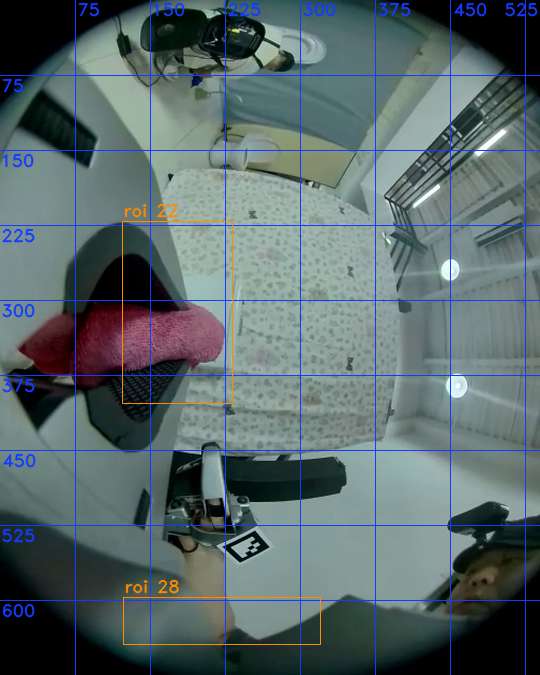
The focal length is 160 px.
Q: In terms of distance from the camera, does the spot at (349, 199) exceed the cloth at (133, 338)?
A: Yes
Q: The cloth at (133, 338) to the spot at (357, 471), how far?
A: Around 342.6 centimetres
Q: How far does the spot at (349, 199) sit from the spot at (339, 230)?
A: Around 281.1 centimetres
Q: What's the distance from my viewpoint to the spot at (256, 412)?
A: Around 82.4 centimetres
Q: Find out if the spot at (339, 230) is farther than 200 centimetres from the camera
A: No
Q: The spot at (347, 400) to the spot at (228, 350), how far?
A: Around 79.5 centimetres
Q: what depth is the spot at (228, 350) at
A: Around 57.5 centimetres
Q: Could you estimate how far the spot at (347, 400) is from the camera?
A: Around 91.0 centimetres
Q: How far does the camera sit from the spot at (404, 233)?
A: Around 241.5 centimetres
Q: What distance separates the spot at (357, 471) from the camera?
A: Around 208.7 centimetres
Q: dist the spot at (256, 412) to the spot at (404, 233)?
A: Around 420.0 centimetres
